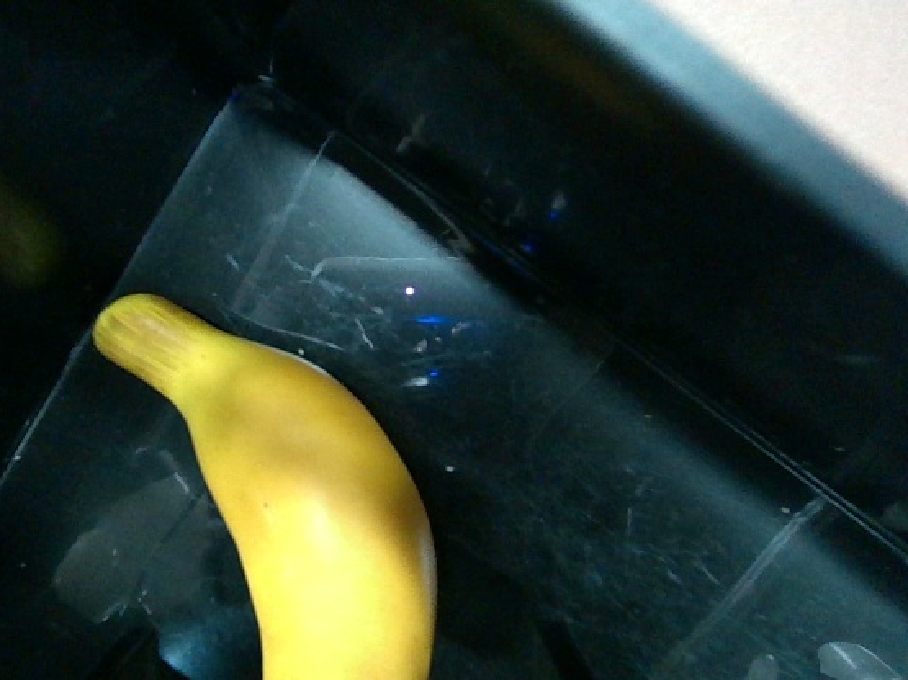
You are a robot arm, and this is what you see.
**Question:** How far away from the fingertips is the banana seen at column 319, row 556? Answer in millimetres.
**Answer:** I estimate 55 millimetres.

